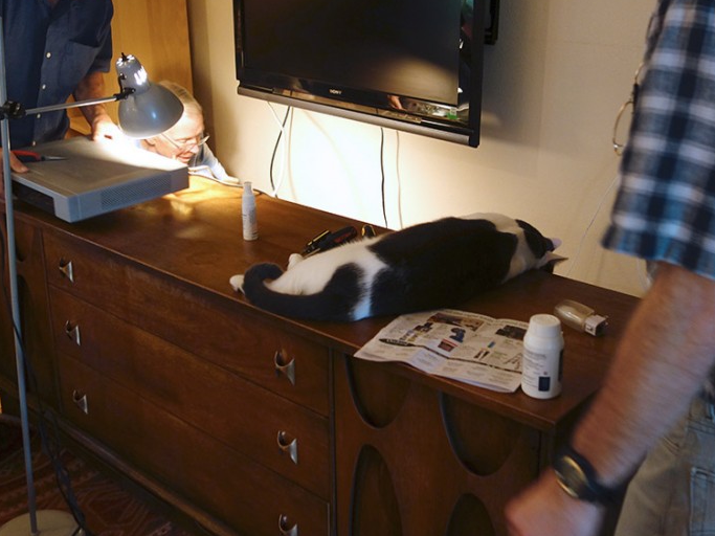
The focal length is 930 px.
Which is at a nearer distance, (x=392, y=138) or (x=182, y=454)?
(x=182, y=454)

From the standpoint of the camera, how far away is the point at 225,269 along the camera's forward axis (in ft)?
6.00

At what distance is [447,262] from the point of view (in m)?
1.58

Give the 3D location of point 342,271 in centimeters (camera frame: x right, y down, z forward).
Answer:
(-2, 1, 157)

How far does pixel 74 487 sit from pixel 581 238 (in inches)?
55.6

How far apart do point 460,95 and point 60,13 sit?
1.08m

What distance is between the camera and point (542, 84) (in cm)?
226

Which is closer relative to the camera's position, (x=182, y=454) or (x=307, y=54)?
(x=182, y=454)

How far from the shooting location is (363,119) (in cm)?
248

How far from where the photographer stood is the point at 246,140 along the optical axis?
10.6 feet

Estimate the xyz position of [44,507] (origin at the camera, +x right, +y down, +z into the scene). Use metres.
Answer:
(-0.76, 0.58, 2.30)

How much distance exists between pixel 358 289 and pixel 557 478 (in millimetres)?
687

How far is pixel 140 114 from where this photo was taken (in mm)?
1861

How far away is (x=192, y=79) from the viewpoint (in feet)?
10.7

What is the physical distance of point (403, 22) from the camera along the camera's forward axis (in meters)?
2.28

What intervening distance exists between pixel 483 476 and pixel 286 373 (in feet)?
1.42

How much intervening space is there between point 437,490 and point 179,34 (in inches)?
84.5

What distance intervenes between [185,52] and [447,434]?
2.13 meters

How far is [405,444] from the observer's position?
1.52m

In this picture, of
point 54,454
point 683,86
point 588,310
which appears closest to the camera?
point 683,86

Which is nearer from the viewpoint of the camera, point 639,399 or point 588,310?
point 639,399

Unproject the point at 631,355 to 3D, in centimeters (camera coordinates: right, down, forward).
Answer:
(26, 8, 87)

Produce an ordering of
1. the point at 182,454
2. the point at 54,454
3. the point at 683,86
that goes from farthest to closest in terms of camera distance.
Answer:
the point at 54,454
the point at 182,454
the point at 683,86
